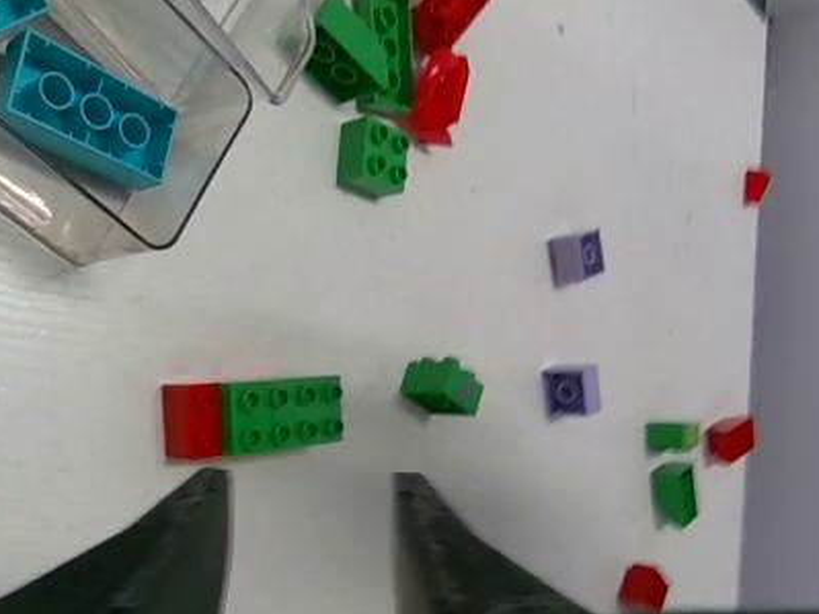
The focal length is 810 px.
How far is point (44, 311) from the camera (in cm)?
31.0
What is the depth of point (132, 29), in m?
0.300
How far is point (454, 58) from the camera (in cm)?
44.0
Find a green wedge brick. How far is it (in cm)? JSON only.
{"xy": [345, 62], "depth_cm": 38.8}
